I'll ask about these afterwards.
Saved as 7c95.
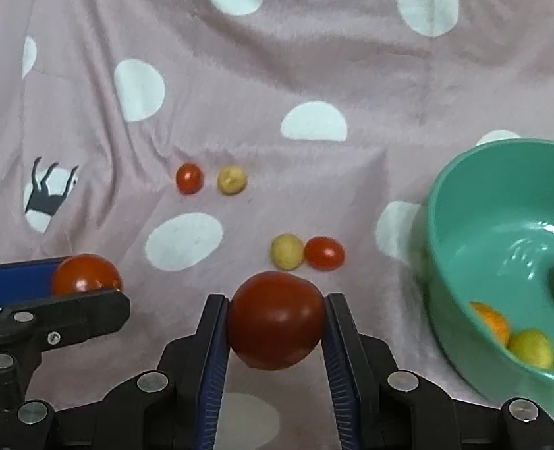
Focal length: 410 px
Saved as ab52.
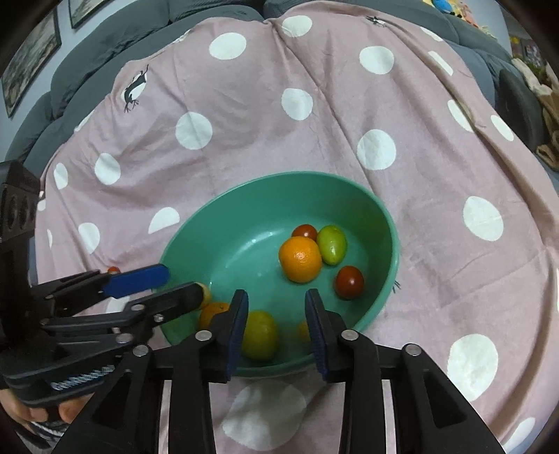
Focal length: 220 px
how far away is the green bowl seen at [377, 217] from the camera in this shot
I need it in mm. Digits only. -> 161
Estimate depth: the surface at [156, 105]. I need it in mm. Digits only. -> 286
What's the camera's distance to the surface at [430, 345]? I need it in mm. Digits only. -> 143
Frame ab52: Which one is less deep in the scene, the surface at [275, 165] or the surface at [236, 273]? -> surface at [236, 273]
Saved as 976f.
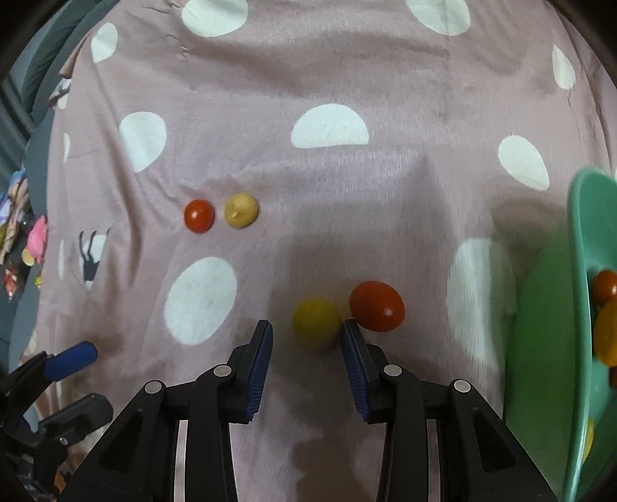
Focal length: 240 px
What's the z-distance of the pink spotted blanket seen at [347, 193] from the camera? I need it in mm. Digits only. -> 158
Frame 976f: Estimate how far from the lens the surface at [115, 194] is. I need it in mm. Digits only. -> 185
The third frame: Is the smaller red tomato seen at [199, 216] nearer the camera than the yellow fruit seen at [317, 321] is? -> No.
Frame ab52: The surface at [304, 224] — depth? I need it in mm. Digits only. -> 241
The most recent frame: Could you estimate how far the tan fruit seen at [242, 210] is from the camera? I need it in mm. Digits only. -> 171
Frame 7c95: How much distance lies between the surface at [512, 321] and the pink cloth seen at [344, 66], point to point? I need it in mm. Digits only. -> 291
